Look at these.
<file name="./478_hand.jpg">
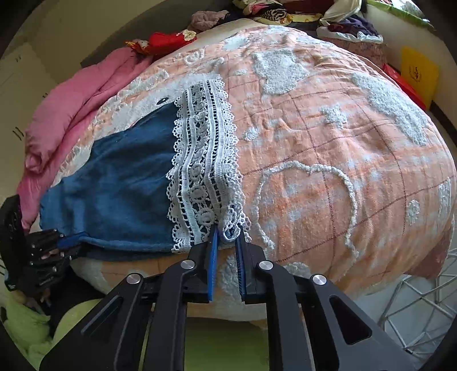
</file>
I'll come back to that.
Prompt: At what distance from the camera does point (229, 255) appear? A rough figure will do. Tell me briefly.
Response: Around 13 cm.

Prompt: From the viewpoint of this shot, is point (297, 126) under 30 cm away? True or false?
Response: True

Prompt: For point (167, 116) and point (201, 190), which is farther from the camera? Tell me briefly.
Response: Point (167, 116) is deeper.

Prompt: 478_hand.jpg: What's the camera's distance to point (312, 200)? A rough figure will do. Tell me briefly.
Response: That's 12 cm.

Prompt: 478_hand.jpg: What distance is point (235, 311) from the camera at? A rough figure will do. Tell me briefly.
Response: Roughly 13 cm from the viewpoint.

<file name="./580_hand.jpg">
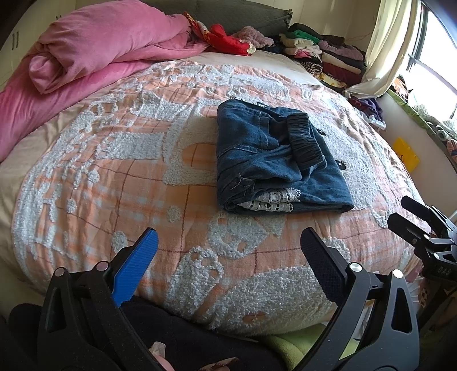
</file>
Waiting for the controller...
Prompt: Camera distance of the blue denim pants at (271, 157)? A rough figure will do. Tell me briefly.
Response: Estimated at 18 cm.

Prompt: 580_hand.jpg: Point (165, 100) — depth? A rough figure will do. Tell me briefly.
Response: It's roughly 32 cm from the lens.

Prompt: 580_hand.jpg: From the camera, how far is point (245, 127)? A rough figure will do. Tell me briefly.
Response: Close to 20 cm.

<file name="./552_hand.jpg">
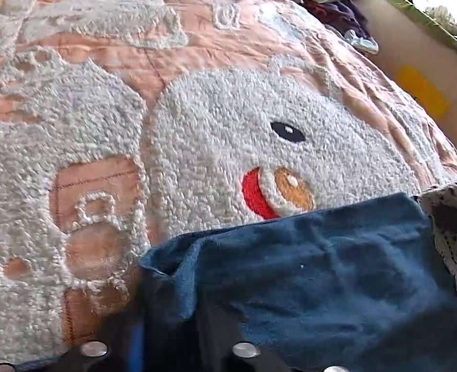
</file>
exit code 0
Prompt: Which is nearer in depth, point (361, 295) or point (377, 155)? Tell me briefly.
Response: Point (361, 295) is closest.

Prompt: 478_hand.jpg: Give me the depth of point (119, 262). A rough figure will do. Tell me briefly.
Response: I'd say 17 cm.

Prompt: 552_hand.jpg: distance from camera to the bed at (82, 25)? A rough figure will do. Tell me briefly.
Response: 24 cm.

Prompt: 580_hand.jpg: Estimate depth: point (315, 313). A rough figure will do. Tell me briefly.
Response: Depth: 16 cm.

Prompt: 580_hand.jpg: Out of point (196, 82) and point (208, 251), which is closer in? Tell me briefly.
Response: Closer: point (208, 251)

